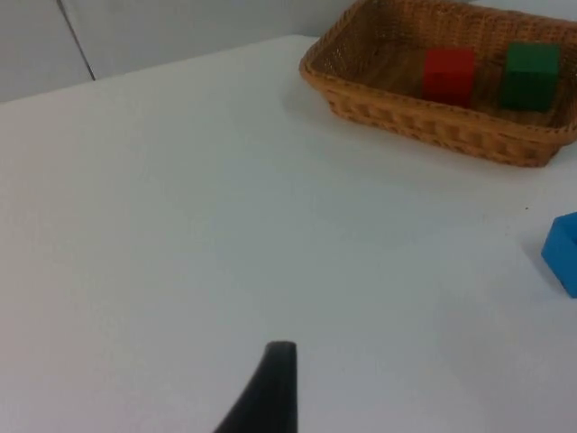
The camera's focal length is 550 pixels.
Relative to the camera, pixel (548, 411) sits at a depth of 395 mm.
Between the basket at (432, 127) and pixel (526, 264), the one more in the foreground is pixel (526, 264).
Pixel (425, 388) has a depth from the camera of 415 mm.
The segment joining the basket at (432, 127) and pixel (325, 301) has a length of 216 mm.
